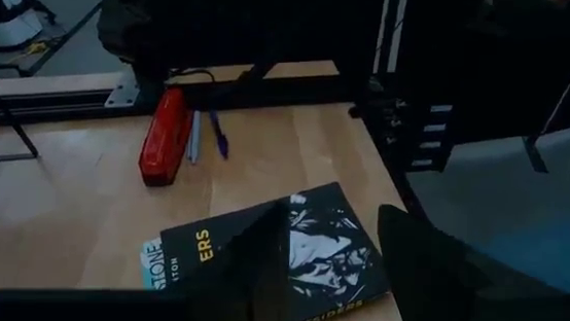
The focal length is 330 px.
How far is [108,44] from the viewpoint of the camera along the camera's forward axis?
1.761 feet

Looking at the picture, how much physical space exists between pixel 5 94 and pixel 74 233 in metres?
0.401

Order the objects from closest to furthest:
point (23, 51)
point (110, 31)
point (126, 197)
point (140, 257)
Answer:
point (140, 257) → point (126, 197) → point (110, 31) → point (23, 51)

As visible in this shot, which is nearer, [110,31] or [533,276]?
[533,276]

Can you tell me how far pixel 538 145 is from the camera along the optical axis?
1.554m

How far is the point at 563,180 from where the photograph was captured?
1.362 meters

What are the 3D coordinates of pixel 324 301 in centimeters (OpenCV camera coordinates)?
(3.6, 12.8, 29.8)

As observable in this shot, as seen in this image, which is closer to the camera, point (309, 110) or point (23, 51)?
point (309, 110)

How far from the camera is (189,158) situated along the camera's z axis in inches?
19.41

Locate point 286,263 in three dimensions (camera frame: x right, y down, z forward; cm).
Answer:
(0.1, 3.0, 9.5)

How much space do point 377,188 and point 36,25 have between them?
320.2 centimetres

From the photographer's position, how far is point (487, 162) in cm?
147.0

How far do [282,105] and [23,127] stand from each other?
17.04 inches

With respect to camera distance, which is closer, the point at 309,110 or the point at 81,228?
the point at 81,228

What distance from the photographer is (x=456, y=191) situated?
52.56 inches

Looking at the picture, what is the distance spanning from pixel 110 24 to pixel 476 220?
1.288 m

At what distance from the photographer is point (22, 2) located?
2.550 meters

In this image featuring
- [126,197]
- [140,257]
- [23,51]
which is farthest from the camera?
[23,51]

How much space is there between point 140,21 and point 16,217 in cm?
32.6

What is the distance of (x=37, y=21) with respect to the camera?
2673 mm

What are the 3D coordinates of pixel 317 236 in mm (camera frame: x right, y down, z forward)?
(35, 80, 353)

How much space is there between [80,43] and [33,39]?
340 mm

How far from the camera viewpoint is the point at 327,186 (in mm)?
401
